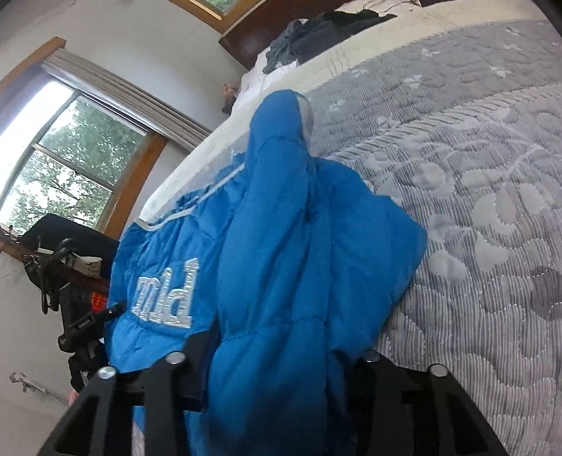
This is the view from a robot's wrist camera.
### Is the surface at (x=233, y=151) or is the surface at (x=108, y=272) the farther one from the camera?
the surface at (x=108, y=272)

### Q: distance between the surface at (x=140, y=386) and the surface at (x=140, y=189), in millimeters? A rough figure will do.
2026 mm

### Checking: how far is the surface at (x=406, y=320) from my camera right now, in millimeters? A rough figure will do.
106 mm

